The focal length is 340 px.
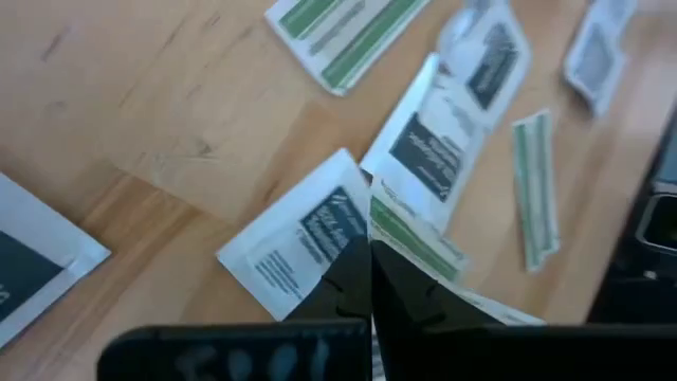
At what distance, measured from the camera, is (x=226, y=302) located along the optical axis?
10.9 cm

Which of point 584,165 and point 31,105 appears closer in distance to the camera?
point 31,105

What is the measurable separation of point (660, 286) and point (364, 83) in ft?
0.91

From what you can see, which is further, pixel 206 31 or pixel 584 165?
pixel 584 165

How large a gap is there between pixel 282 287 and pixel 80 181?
0.07m

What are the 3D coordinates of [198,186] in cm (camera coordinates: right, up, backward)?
(-4.1, 0.2, -9.9)

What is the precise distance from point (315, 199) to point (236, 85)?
44 millimetres

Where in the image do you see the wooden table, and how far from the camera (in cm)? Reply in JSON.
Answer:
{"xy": [159, 116], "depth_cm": 9.1}

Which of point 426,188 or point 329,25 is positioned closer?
point 329,25

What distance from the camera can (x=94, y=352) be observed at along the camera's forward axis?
3.61 inches

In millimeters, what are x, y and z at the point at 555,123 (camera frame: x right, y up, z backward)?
(122, 40, -194)

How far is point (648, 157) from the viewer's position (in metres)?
0.27

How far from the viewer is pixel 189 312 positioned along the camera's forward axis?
103mm

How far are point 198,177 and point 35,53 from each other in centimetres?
4.4

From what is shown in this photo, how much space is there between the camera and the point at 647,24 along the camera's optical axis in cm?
23.4

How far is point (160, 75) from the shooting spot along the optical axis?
89 millimetres

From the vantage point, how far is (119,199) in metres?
0.09

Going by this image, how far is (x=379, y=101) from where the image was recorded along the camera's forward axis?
0.417 ft

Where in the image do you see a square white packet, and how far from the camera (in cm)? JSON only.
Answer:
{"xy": [307, 238], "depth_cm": 11.9}

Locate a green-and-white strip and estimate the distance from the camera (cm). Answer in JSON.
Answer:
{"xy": [416, 238], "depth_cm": 14.7}
